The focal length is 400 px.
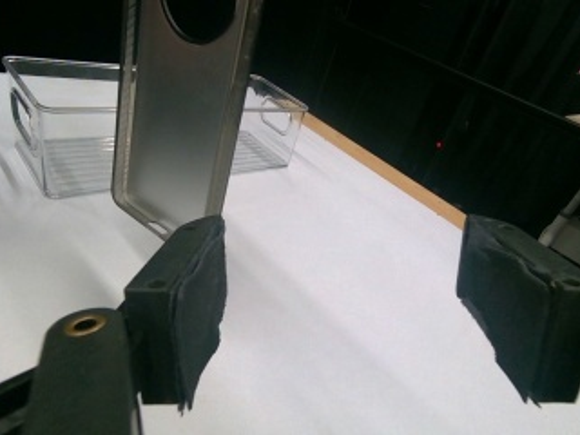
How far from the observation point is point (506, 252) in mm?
77

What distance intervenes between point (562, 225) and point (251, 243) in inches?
62.14

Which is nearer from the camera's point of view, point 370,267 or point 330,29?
point 370,267

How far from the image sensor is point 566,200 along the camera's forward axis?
5.843 feet

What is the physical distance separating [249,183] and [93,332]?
1.150 feet

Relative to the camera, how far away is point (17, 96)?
30.2 centimetres

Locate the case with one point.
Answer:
(183, 109)

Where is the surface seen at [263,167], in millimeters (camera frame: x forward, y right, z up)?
(442, -29, 56)

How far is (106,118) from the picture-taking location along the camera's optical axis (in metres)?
0.300

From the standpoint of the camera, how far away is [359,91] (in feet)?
5.196

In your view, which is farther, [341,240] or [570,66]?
[570,66]

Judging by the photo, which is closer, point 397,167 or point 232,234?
point 232,234

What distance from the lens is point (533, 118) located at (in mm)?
1003

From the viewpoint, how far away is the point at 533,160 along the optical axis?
1817 mm

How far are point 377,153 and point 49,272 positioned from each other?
1.552m

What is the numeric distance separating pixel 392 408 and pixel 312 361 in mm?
55

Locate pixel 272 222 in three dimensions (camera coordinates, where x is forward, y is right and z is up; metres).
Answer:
(0.362, -0.015, -0.004)

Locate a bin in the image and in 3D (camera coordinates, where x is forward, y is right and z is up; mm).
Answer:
(42,144), at (284, -173, 52)

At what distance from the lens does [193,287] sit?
7.5cm
